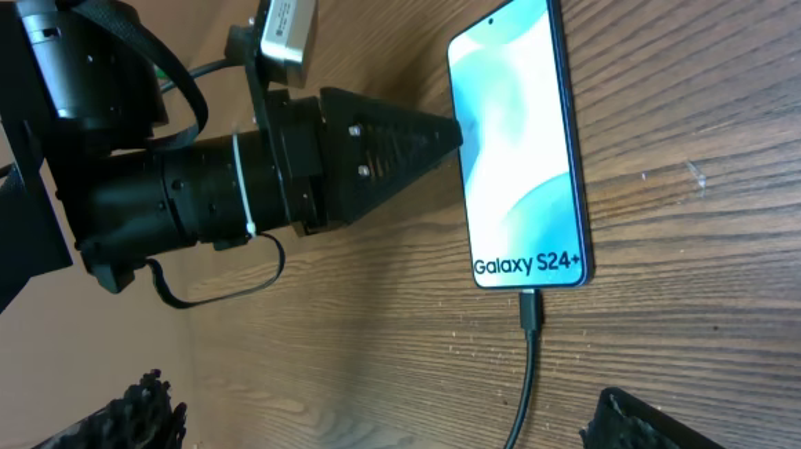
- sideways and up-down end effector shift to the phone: right: 6.3 centimetres / up: 6.2 centimetres
